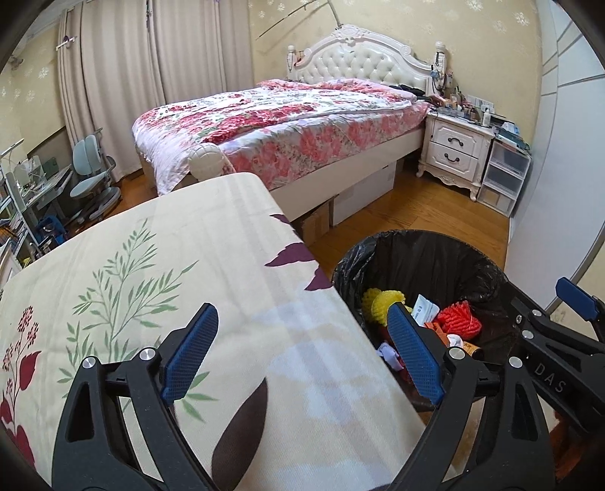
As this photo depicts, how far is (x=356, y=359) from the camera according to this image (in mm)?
145

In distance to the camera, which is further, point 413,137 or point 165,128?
point 413,137

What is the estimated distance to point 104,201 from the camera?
1.652m

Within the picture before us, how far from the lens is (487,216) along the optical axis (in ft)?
4.203

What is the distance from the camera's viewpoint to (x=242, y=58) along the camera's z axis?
232.3cm

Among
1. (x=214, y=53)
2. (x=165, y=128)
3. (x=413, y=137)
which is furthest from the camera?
(x=214, y=53)

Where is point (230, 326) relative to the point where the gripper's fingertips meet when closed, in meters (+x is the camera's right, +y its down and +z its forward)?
(-0.054, 0.028, 0.032)

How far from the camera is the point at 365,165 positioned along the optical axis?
109.3 centimetres

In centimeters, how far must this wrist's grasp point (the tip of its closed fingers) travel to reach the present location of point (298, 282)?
6.5

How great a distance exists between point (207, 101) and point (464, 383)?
7.391 feet

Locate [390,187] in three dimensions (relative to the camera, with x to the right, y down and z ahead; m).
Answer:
(0.602, -0.391, 1.506)

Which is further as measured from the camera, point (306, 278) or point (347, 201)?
point (347, 201)

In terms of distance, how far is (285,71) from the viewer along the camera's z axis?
97.00 inches

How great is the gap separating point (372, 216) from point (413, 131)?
70.1 cm

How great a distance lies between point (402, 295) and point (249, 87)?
3.376 meters

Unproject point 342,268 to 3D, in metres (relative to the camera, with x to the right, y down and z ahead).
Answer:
(0.049, 0.031, 0.289)

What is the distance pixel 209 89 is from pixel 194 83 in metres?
0.227

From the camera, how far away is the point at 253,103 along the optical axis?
1007 millimetres

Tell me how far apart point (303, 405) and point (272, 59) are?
358.0 cm

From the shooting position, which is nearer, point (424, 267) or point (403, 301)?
point (403, 301)

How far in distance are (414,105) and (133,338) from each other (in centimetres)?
176.2

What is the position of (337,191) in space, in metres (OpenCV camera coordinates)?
(0.153, -0.237, 1.033)

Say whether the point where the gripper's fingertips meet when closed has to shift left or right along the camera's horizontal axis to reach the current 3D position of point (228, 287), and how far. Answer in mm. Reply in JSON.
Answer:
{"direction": "left", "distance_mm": 64}

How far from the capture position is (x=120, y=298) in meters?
0.178

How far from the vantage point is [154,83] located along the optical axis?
5.756ft

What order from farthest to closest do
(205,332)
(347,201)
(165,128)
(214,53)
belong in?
(214,53) → (347,201) → (165,128) → (205,332)

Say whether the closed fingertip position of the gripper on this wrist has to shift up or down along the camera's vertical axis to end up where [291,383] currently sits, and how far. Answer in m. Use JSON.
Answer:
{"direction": "down", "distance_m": 0.055}
